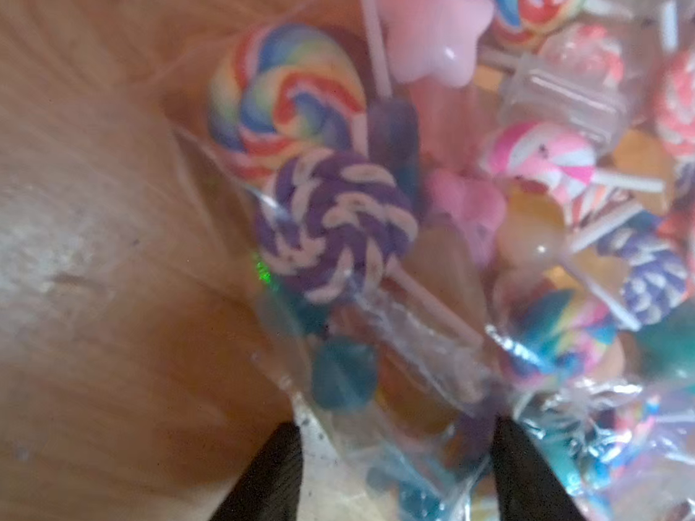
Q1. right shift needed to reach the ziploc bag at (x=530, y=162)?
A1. yes

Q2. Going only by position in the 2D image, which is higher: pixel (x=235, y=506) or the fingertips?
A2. In the 2D image, the fingertips appear higher than pixel (x=235, y=506).

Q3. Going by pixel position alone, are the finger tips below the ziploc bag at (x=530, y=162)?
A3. Yes.

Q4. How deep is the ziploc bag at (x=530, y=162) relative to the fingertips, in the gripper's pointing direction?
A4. That'd be 14 millimeters.

